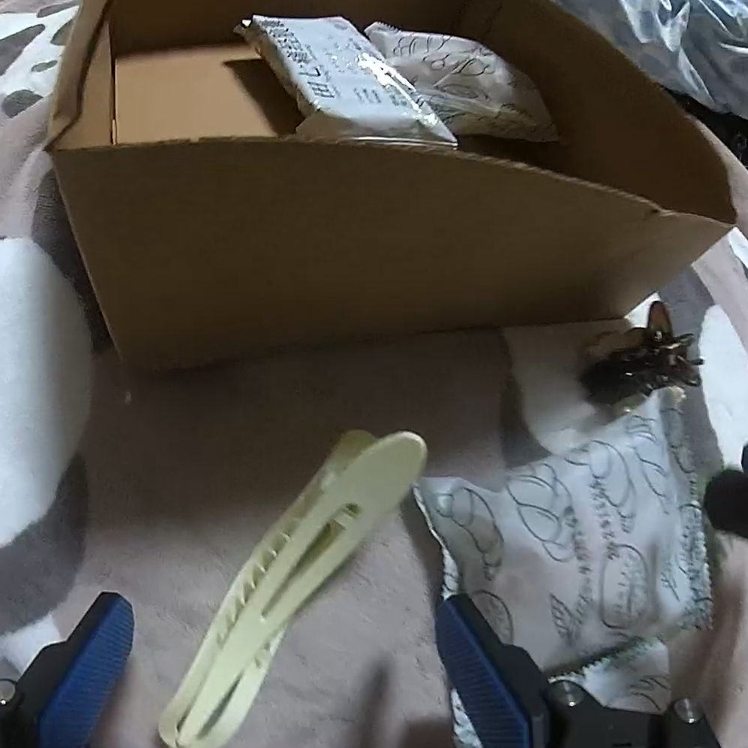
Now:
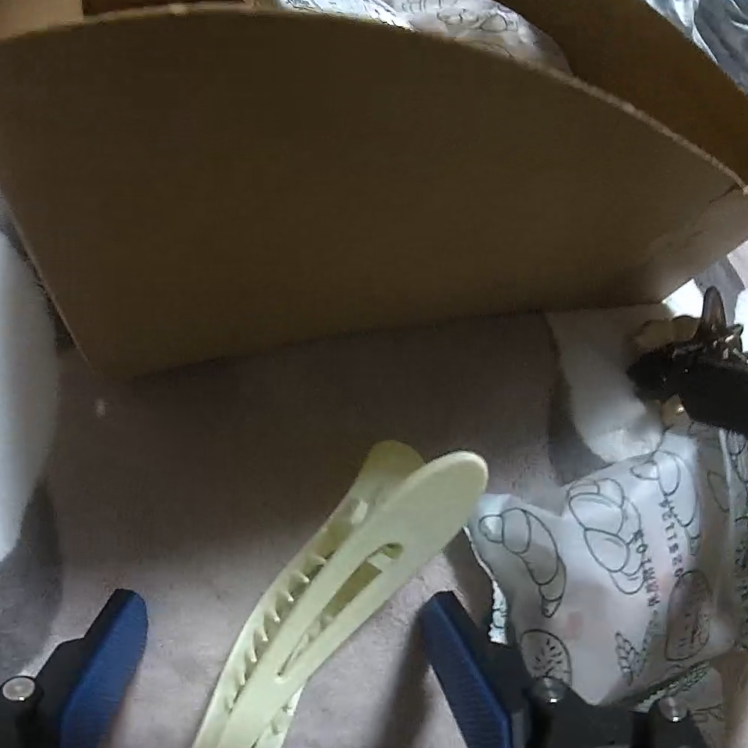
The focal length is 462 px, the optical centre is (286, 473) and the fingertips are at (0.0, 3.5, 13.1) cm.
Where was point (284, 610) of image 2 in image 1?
[268, 563]
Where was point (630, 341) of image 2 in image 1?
[583, 351]
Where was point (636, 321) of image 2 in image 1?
[588, 334]
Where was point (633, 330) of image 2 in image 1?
[586, 342]
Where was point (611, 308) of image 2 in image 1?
[565, 324]
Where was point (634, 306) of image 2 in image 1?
[587, 321]
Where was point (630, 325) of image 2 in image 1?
[583, 338]
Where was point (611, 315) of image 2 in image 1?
[564, 329]
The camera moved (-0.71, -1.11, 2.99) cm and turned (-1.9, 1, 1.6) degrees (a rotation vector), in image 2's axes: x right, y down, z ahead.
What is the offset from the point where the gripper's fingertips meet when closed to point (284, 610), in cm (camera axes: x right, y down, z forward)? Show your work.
Same point in image 1: (268, 563)
Lens distortion: small
Without the rotation = (268, 563) rotated by (1.9, -1, -1.6) degrees = (262, 548)
Shift in y = 548 - 610 = -62 px
Pixels from centre = 548 - 473 = 75 px
Depth = (focal length * move down - pixels from centre * move ahead) / shift = (462 * (-1.11) - 75 * 2.99) / (-62) = (-512.82 - 224.25) / (-62) = -737.07 / (-62) = 11.9 cm
Right of the camera ≈ -0.1 cm
Down from the camera ≈ 3.7 cm
Offset = (right, down, depth) - fingertips = (-0.1, 3.7, 11.9) - (0.0, 3.5, 13.1) = (-0.1, 0.2, -1.2) cm
Between the fingers? yes
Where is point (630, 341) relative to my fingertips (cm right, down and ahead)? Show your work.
Same point in image 1: (583, 351)
Lens distortion: too large to triangulate
Depth ≈ 13.6 cm
Right of the camera ≈ 13.2 cm
Down from the camera ≈ -5.1 cm
Offset = (right, down, depth) - fingertips = (13.2, -5.1, 13.6) - (0.0, 3.5, 13.1) = (13.2, -8.6, 0.5) cm
Between the fingers? no
